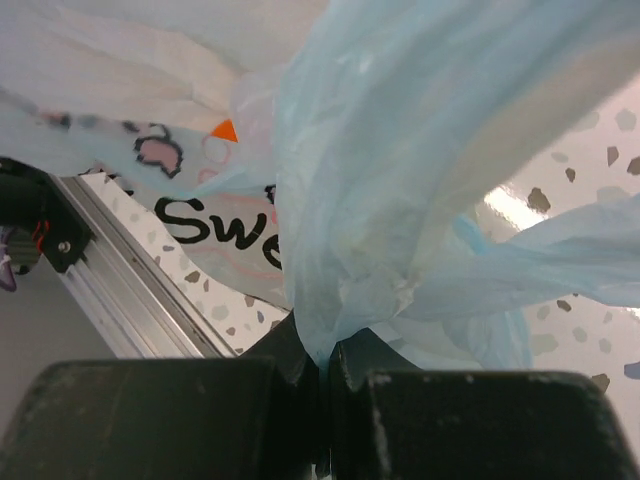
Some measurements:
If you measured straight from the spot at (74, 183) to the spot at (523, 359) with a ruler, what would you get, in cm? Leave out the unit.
52.8
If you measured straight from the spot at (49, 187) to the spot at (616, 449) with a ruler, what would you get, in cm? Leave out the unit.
59.5
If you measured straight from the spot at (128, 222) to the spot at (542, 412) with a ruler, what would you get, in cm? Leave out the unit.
48.7
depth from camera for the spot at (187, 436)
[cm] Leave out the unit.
3.0
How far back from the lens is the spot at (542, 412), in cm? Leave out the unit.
3.1
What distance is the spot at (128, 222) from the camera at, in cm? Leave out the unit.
45.0
